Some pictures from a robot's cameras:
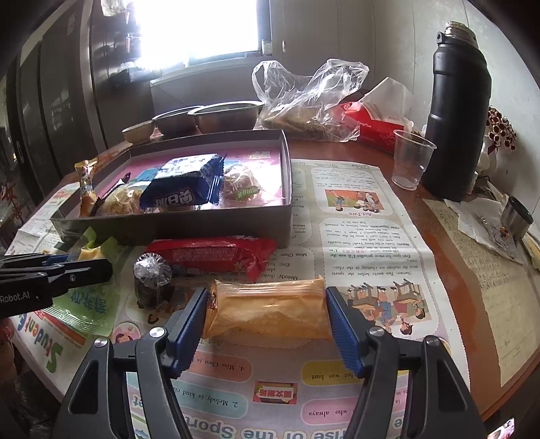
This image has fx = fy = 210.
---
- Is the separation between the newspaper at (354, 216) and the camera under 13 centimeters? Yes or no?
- No
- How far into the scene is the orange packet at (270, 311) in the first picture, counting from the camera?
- 9.5 centimeters, roughly.
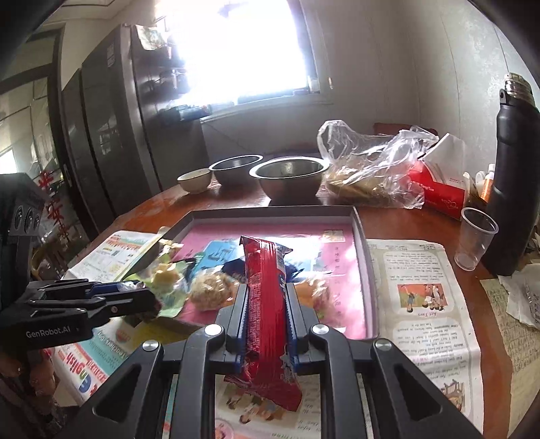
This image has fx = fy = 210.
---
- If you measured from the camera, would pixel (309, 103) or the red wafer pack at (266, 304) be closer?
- The nearer one is the red wafer pack at (266, 304).
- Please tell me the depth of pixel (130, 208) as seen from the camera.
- The camera is 104.3 centimeters from pixel (130, 208).
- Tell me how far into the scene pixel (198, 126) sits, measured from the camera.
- 124.3 centimeters.
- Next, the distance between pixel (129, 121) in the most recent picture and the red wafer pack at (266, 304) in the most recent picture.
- 108.8 centimeters
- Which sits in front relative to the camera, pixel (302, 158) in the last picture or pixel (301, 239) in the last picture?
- Pixel (301, 239) in the last picture is closest.
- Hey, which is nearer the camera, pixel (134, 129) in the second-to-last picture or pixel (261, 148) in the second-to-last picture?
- Going with pixel (261, 148) in the second-to-last picture.
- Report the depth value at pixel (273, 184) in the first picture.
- The depth is 22.3 centimeters.
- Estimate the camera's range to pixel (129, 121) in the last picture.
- That's 72.0 centimeters.
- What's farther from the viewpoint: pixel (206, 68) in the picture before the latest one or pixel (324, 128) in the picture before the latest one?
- The more distant is pixel (206, 68) in the picture before the latest one.
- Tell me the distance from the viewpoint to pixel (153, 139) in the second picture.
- Estimated at 88.0 centimeters.
